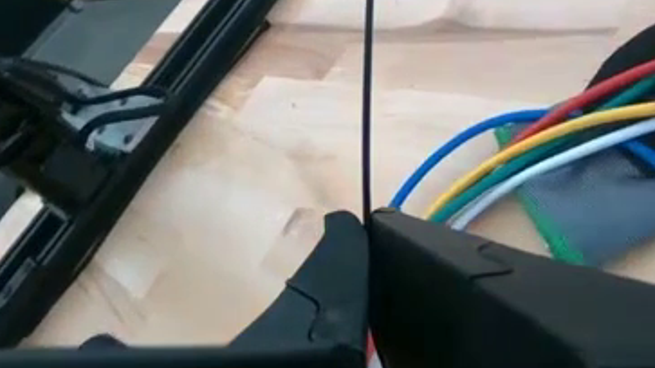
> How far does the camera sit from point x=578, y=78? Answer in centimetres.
Roughly 27 cm
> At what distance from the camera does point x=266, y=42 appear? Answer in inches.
Roughly 18 in
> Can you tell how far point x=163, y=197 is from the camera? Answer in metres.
Roughly 0.41 m
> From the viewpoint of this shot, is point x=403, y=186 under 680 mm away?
Yes
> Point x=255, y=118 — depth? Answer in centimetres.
Roughly 41 cm
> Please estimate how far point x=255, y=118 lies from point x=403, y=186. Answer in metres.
Roughly 0.16 m
